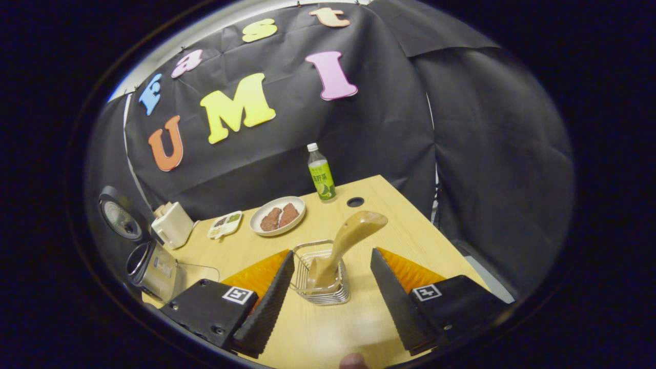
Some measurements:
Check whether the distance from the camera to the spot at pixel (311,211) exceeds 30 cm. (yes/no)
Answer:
Yes.
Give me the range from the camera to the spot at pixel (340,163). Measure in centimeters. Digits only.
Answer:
74.0
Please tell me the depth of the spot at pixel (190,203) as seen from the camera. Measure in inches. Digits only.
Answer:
26.7
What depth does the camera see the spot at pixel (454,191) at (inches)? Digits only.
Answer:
27.0
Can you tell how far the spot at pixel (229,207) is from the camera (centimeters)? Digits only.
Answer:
73.6
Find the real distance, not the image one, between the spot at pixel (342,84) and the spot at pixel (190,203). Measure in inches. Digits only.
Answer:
41.2
